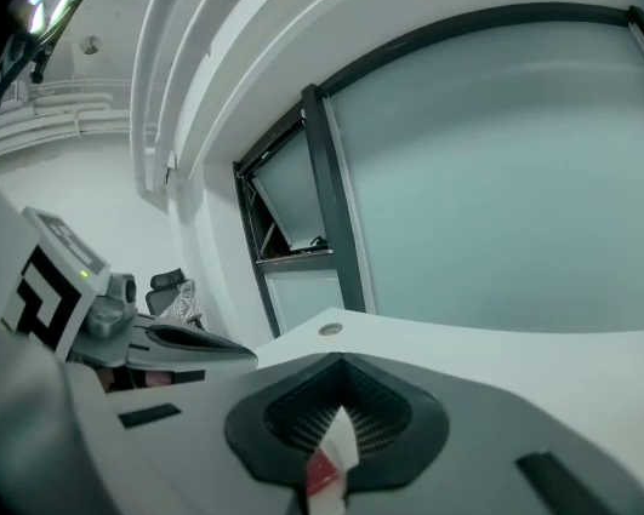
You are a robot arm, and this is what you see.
Measured from the camera, pixel (198, 201) is 1412 millimeters away.
Measured from the camera, pixel (246, 332) is 1401 millimeters away.
Measured from the camera, pixel (392, 101) is 600 millimeters away.
Measured from the camera, pixel (427, 236) is 647 millimeters away.
